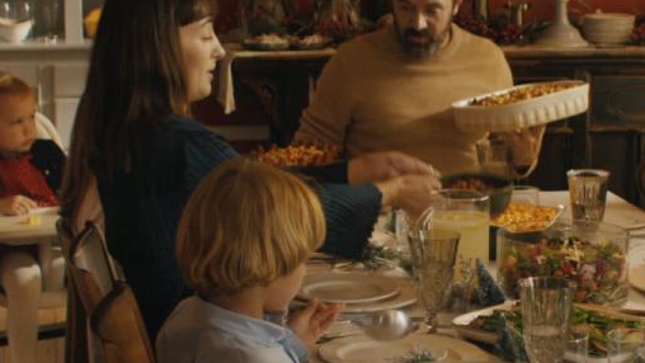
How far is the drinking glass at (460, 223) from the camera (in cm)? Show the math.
Edge pixels: (460, 189), (460, 259)
Real size ≈ 12.3 cm
Apparent size = 259 - 189 = 70 px
Focal length ≈ 1620 px
Depth = focal length · real size / apparent size = 1620 · 12.3 / 70 = 284.7 cm
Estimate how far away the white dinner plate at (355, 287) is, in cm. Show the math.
Edge pixels: (301, 288), (399, 291)
Real size ≈ 16.6 cm
Apparent size = √((399 - 301)² + (291 - 288)²) = 98 px
Depth = focal length · real size / apparent size = 1620 · 16.6 / 98 = 274.4 cm
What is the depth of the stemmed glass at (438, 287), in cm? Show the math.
Edge pixels: (428, 231), (428, 331)
Real size ≈ 15.2 cm
Apparent size = 331 - 231 = 100 px
Depth = focal length · real size / apparent size = 1620 · 15.2 / 100 = 246.2 cm
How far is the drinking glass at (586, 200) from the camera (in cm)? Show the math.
Edge pixels: (588, 168), (588, 225)
Real size ≈ 10.7 cm
Apparent size = 225 - 168 = 57 px
Depth = focal length · real size / apparent size = 1620 · 10.7 / 57 = 304.1 cm
